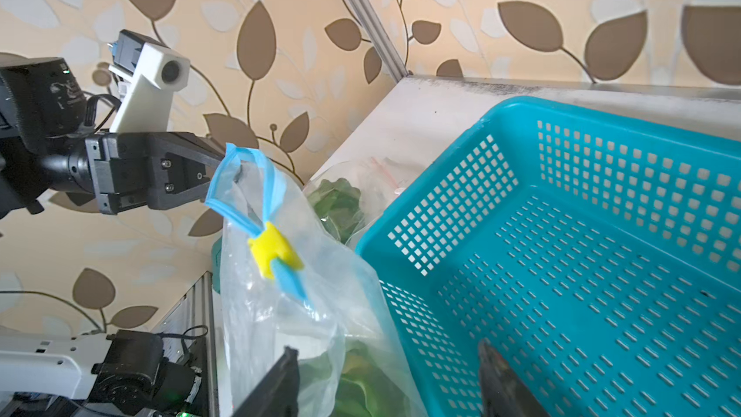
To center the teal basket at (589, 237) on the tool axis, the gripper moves 21.3 centimeters to the right and 8.0 centimeters down.
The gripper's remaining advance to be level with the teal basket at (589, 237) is 19.6 centimeters.
